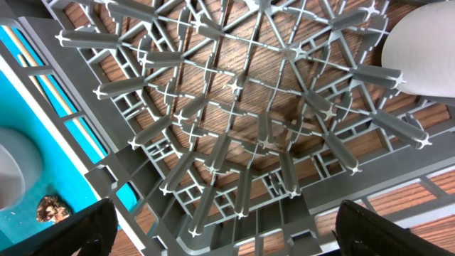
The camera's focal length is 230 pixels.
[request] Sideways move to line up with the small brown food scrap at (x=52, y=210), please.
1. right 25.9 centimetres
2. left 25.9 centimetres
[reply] 2. left 25.9 centimetres
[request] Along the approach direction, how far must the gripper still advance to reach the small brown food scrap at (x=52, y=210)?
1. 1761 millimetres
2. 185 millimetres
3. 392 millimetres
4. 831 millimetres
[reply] 2. 185 millimetres
